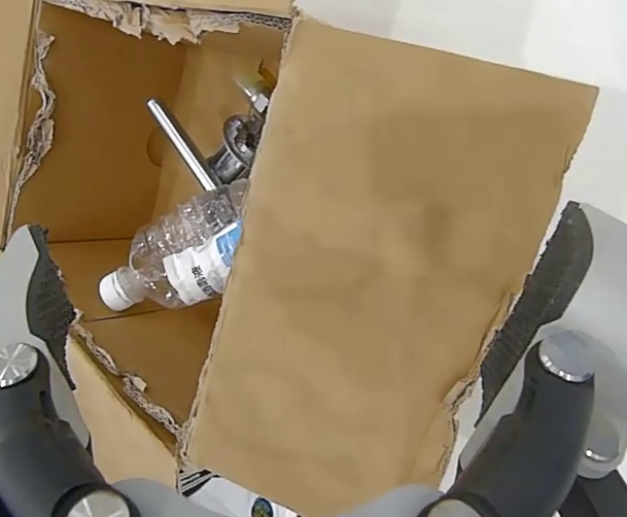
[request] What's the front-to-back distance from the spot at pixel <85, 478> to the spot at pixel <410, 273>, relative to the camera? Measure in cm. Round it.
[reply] 14
